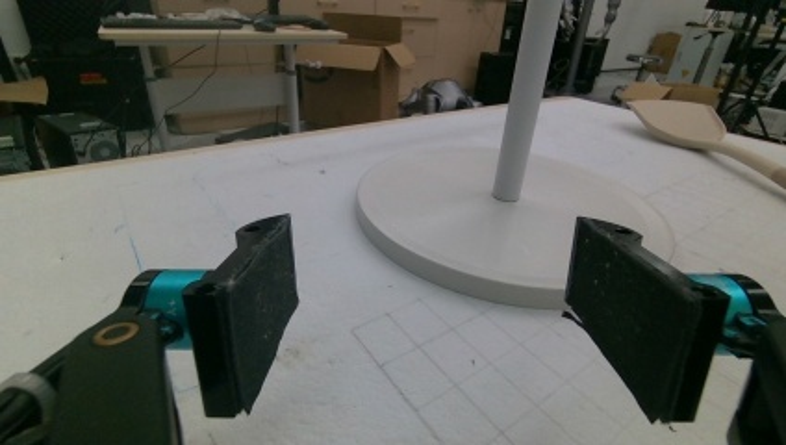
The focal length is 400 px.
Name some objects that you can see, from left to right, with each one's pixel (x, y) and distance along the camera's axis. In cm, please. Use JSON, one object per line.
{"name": "black computer tower", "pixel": [65, 139], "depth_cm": 132.1}
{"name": "black computer keyboard", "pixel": [143, 23], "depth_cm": 134.6}
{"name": "wooden desk", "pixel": [164, 93], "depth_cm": 167.6}
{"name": "cardboard box", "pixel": [354, 80], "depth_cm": 226.2}
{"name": "wooden desk", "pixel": [373, 351], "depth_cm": 16.5}
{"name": "white round base stand", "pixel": [434, 214], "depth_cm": 25.3}
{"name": "black computer tower", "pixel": [495, 71], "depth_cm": 289.8}
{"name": "black computer tower", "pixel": [594, 49], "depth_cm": 347.9}
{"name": "cardboard box", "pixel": [662, 45], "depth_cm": 358.0}
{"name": "wooden spatula", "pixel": [684, 125], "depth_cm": 48.8}

